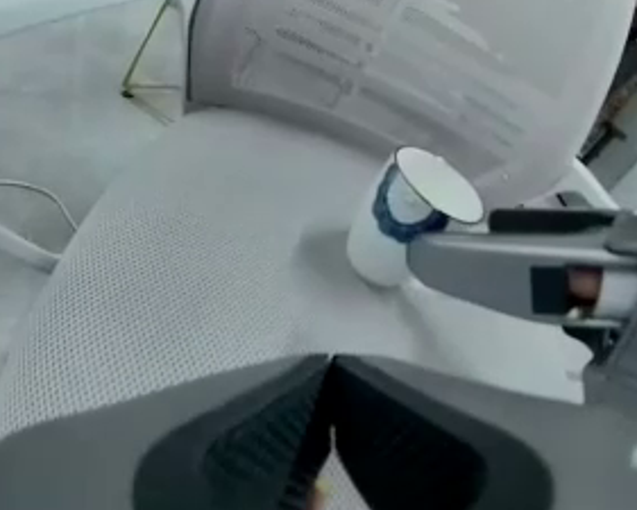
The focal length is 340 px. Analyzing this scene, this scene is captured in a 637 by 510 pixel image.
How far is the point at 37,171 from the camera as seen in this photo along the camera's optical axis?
1.977 ft

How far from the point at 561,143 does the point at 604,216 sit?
0.25 metres

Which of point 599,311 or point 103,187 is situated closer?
point 599,311

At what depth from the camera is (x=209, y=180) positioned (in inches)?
10.41

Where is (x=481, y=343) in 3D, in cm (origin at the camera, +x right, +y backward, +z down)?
(13.9, -28.1, 8.0)

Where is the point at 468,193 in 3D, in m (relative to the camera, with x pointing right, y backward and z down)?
(0.105, -0.224, -0.040)

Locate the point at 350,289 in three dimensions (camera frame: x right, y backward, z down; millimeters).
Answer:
(24, -260, 26)

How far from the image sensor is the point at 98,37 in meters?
0.99

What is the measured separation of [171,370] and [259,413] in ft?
0.39

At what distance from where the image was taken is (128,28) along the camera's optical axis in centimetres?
111.9

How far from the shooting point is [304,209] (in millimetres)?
292

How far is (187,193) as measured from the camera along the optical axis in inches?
9.68

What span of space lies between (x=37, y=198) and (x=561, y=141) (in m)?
0.89

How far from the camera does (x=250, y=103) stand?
354 millimetres

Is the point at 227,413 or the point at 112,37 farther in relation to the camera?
the point at 112,37

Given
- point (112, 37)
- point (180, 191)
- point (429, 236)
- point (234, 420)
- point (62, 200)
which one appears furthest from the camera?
point (112, 37)

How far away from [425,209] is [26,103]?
1027mm

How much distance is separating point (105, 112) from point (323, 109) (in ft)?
2.52

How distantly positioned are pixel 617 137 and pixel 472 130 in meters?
0.99

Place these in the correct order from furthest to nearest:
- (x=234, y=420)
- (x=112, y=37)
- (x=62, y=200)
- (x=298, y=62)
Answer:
(x=112, y=37) > (x=62, y=200) > (x=298, y=62) > (x=234, y=420)

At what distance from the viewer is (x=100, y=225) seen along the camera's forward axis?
199 millimetres

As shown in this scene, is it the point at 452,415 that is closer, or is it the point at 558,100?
the point at 452,415

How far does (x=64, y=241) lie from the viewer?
1.835 feet
